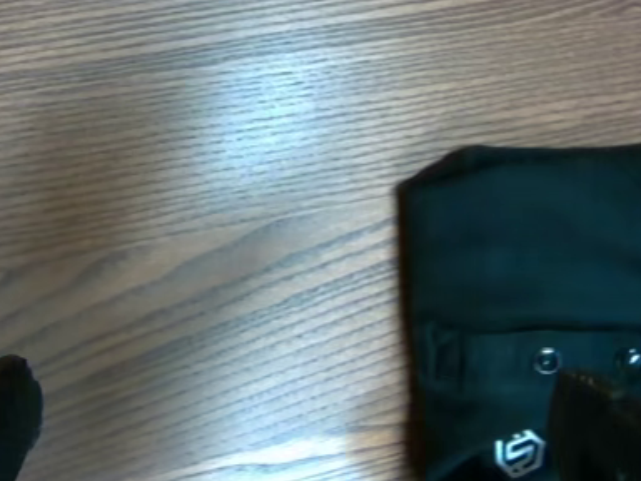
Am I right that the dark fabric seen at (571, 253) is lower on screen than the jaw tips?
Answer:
No
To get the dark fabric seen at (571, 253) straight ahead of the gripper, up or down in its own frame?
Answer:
Down
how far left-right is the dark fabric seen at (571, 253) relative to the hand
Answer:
Right: 6 in
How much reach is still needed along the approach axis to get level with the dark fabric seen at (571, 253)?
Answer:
7 in
